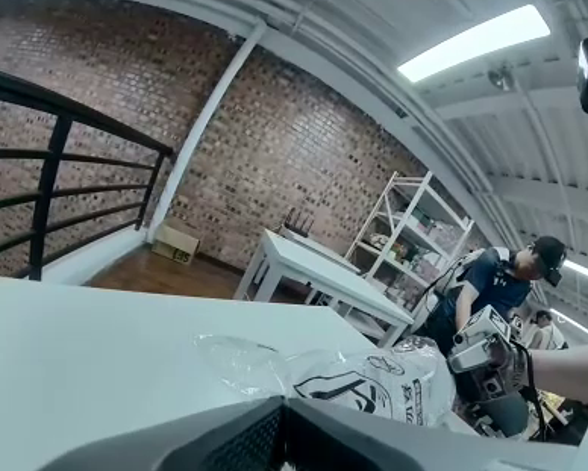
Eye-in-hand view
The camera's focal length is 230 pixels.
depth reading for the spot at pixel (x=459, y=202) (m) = 3.2
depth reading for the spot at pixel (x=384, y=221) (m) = 2.9
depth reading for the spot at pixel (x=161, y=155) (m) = 2.0
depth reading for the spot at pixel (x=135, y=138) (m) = 1.4
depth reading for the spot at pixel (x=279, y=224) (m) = 2.7
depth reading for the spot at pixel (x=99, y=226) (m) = 2.1
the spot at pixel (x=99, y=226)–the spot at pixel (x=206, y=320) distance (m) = 2.8
